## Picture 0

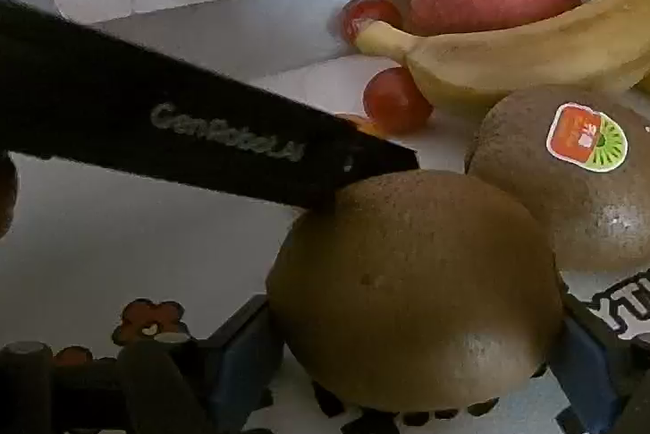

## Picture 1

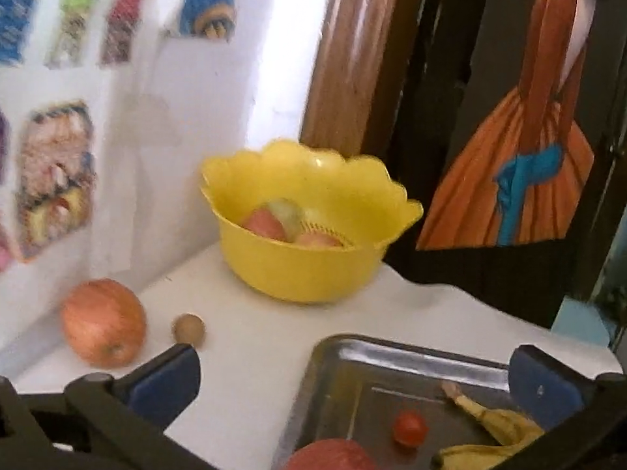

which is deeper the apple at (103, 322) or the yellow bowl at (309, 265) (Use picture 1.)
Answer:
That's the yellow bowl.
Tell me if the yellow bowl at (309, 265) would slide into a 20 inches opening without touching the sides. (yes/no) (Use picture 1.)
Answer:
yes
